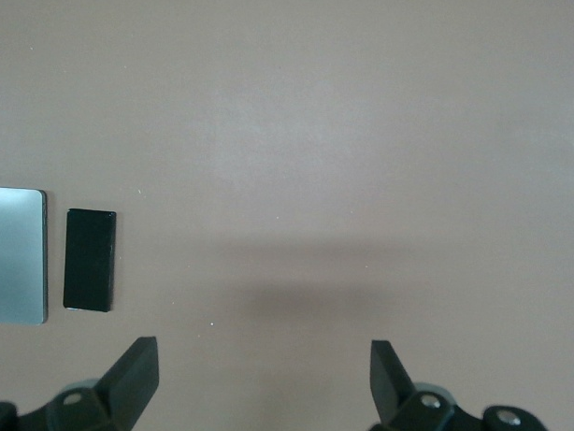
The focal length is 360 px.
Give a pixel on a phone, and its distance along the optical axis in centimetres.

(91, 261), 56 cm

